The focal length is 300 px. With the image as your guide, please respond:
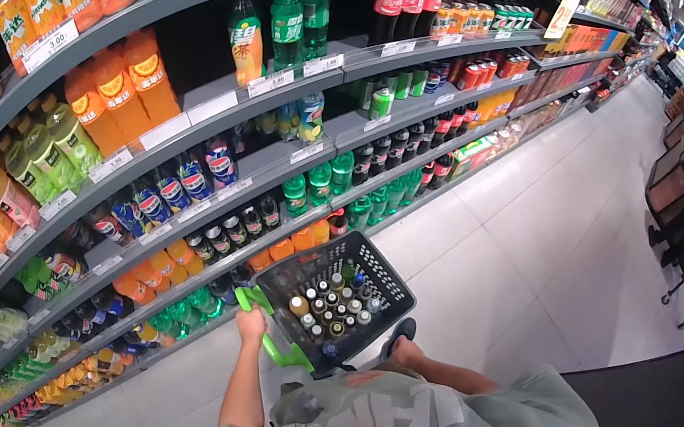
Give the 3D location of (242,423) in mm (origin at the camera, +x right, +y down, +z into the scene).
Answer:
(-174, 346, 396)

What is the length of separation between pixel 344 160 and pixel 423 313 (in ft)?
3.023

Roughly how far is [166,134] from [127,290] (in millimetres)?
648

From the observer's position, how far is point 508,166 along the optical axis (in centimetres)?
206.6

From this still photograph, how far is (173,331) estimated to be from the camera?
1.178 m

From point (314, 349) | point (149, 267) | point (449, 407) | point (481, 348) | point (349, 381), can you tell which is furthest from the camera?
point (481, 348)

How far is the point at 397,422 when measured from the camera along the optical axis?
0.825 feet

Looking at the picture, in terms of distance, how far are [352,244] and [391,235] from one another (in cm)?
60.2

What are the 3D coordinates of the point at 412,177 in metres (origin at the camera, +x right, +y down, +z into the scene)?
(0.341, -0.177, 1.447)

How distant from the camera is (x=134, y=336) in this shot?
40.65 inches

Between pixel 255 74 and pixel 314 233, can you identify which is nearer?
pixel 255 74

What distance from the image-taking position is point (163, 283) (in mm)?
944

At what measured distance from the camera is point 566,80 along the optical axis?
1630mm

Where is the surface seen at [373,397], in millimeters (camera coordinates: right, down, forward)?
(35, 226, 321)

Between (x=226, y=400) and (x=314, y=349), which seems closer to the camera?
(x=226, y=400)

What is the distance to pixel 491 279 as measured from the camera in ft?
5.246

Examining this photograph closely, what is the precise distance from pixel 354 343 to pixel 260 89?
1135 mm

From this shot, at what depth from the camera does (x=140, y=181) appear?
56.8 centimetres

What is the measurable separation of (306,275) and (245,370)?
2.374 feet

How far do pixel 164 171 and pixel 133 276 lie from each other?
450 mm

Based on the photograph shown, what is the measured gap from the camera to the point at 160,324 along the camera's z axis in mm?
1092

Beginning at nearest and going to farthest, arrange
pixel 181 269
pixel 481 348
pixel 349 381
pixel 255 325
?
1. pixel 349 381
2. pixel 255 325
3. pixel 181 269
4. pixel 481 348

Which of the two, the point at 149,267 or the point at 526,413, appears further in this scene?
the point at 149,267
